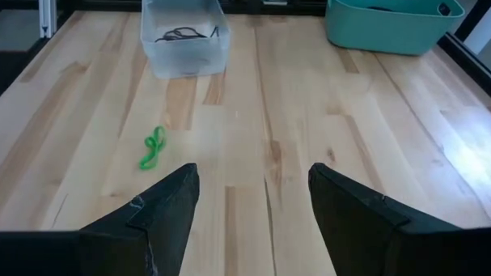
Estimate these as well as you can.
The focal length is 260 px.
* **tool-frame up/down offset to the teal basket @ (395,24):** 68 mm up
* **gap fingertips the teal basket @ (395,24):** 440 mm
